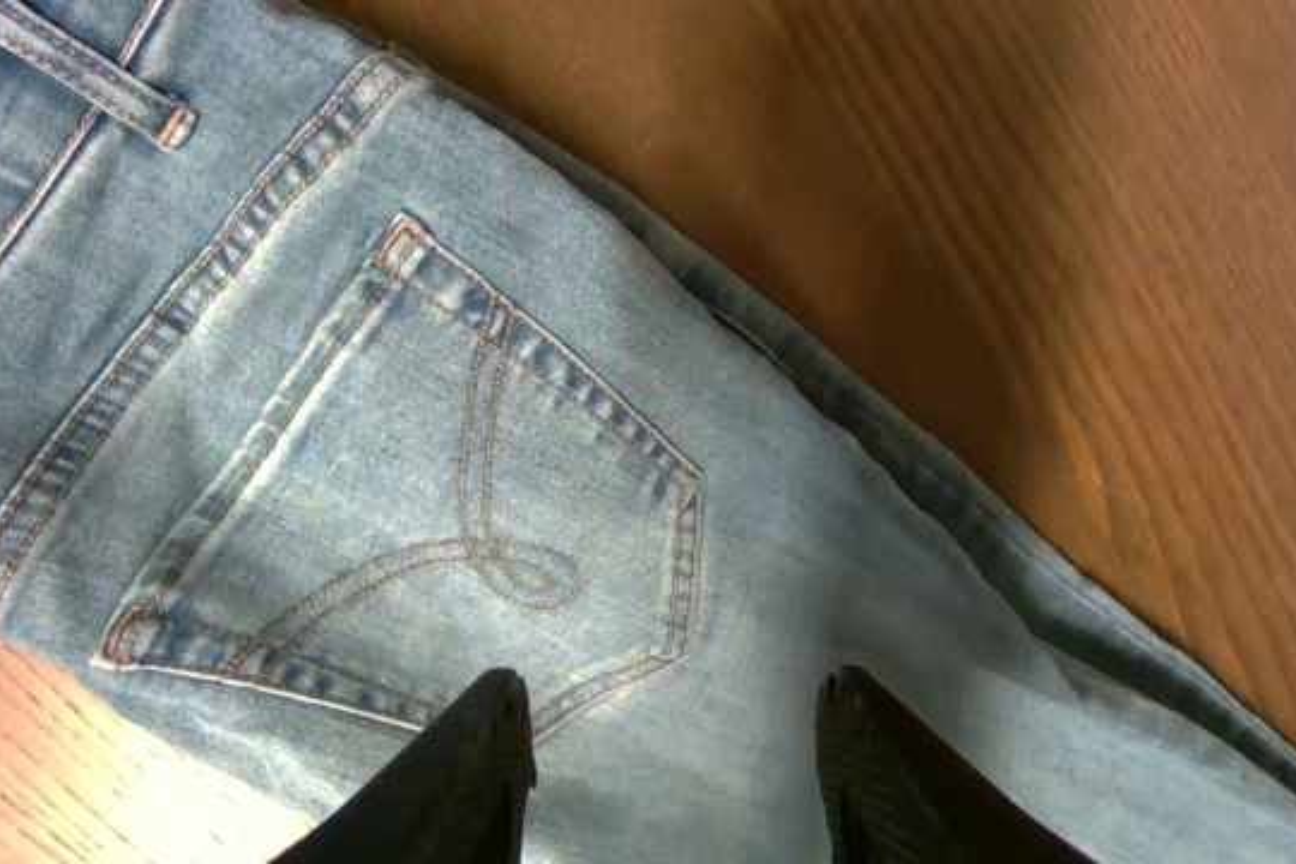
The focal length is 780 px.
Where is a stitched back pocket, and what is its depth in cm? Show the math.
Location: (438, 531)
Endpoints: (248, 435), (606, 692)
Apparent size = √((606 − 248)² + (692 − 435)²) = 441 px
Actual size ≈ 13.3 cm
Depth = focal length × actual size / apparent size = 780 × 13.3 / 441 = 23.5 cm
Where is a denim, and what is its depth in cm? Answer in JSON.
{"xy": [368, 430], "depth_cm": 21.4}
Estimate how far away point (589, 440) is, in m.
0.228
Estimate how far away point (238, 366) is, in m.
0.212
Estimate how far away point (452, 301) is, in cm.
20.6
